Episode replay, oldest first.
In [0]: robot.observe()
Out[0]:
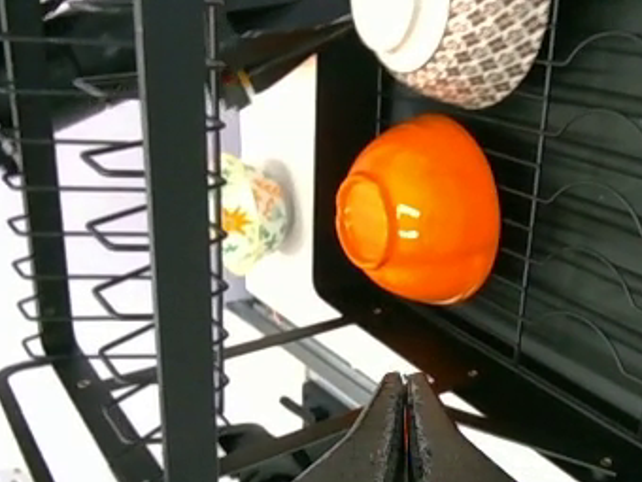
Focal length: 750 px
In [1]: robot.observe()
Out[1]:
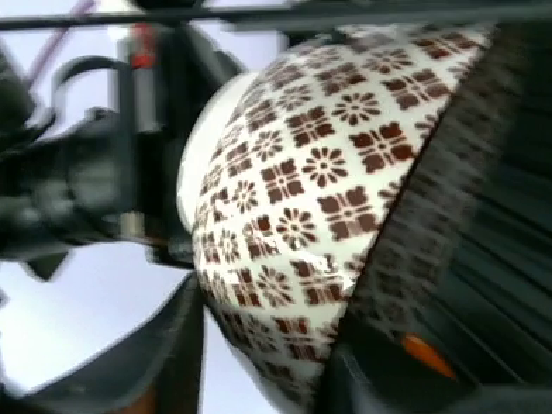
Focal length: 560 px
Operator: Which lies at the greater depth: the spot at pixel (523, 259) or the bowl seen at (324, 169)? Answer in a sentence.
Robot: Of the two, the spot at pixel (523, 259) and the bowl seen at (324, 169), the farther is the spot at pixel (523, 259).
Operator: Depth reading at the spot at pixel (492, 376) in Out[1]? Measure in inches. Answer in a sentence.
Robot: The photo places the spot at pixel (492, 376) in Out[1] at a depth of 9.7 inches.
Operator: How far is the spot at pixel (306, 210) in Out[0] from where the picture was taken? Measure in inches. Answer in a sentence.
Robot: The distance from the camera to the spot at pixel (306, 210) in Out[0] is 28.8 inches.
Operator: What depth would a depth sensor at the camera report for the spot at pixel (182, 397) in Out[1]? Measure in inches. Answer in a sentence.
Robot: Along the camera's viewing axis, the spot at pixel (182, 397) in Out[1] is 3.1 inches out.
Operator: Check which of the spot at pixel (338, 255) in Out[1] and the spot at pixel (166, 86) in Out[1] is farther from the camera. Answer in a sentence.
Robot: Of the spot at pixel (338, 255) in Out[1] and the spot at pixel (166, 86) in Out[1], the one farther from the camera is the spot at pixel (166, 86) in Out[1].
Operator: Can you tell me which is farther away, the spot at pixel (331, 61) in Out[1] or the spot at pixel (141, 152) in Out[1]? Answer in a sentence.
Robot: From the camera's viewpoint, the farther of the spot at pixel (331, 61) in Out[1] and the spot at pixel (141, 152) in Out[1] is the spot at pixel (141, 152) in Out[1].
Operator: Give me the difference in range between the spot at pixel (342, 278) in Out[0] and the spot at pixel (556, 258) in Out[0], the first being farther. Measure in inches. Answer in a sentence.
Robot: The range offset of the spot at pixel (342, 278) in Out[0] beyond the spot at pixel (556, 258) in Out[0] is 3.7 inches.
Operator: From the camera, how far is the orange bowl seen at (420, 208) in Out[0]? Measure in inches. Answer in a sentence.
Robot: The estimated depth of the orange bowl seen at (420, 208) in Out[0] from the camera is 16.2 inches.
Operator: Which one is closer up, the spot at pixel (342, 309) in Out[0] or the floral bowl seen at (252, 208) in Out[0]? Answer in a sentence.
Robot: Between the floral bowl seen at (252, 208) in Out[0] and the spot at pixel (342, 309) in Out[0], the nearer to the camera turns out to be the spot at pixel (342, 309) in Out[0].
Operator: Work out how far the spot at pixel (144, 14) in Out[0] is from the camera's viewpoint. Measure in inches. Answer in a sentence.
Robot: The photo places the spot at pixel (144, 14) in Out[0] at a depth of 8.4 inches.
